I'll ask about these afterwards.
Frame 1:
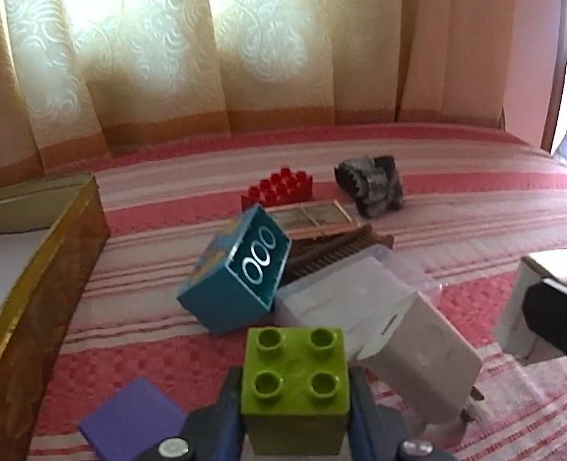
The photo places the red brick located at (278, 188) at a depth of 0.296 meters.
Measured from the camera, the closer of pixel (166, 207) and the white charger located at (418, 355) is the white charger located at (418, 355).
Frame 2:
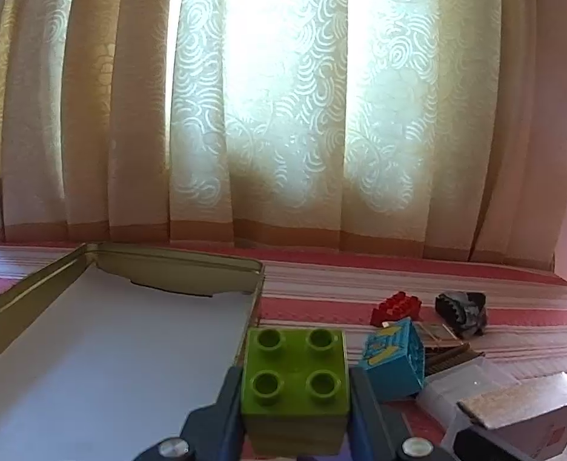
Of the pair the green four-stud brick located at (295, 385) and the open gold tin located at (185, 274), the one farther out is the open gold tin.
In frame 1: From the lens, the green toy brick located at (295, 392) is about 0.095 meters away.
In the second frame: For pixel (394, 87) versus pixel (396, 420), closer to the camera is pixel (396, 420).
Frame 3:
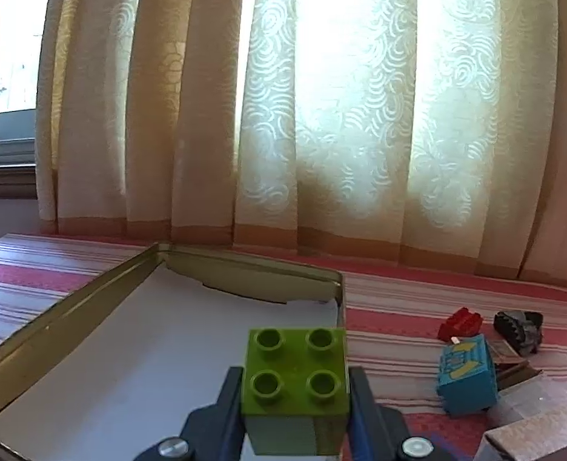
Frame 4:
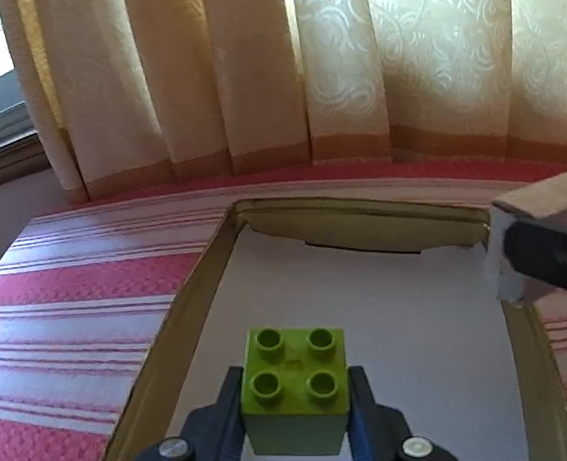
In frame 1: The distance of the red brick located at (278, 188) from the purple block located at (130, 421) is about 0.212 meters.
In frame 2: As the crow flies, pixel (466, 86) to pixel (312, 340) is 0.587 meters.
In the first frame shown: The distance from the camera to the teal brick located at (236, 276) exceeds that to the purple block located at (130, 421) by 0.042 meters.
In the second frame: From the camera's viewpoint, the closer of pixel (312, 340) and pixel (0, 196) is pixel (312, 340).
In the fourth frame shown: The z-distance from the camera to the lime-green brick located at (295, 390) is 0.096 meters.
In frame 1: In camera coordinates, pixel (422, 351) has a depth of 0.134 meters.
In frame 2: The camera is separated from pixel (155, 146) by 0.480 meters.
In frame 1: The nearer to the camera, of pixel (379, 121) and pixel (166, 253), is pixel (166, 253).
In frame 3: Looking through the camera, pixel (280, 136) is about 0.484 meters away.
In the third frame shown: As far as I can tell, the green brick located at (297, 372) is 0.100 meters from the camera.
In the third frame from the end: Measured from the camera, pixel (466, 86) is 0.532 meters away.
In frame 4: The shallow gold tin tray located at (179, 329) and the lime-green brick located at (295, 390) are 0.117 meters apart.
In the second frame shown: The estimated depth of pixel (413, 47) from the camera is 0.480 meters.
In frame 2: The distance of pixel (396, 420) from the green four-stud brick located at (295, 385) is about 0.030 meters.
